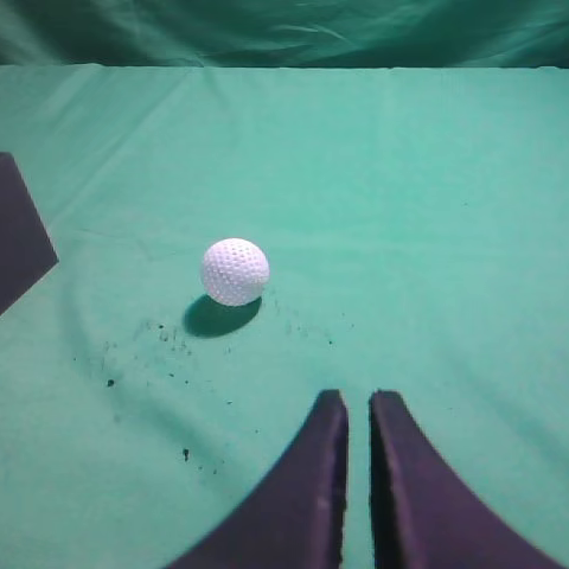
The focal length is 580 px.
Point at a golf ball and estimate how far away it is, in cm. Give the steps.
Position in the image: (235, 270)
Opposite edges: (235, 238), (235, 306)
Size in pixels = 306 - 238 = 68 px
Physical size ≈ 4.0 cm
Distance = focal length × physical size / size in pixels = 580 × 4.0 / 68 = 34.1 cm
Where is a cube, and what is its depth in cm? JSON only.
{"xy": [11, 243], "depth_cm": 35.1}
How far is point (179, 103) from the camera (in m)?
0.61
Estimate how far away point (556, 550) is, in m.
0.22
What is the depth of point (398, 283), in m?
0.36
